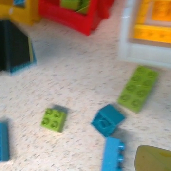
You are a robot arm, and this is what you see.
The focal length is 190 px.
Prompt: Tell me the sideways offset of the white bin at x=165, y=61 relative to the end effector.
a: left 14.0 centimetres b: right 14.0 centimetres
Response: b

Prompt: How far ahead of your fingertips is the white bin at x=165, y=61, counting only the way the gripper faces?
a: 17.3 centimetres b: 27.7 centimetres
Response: a

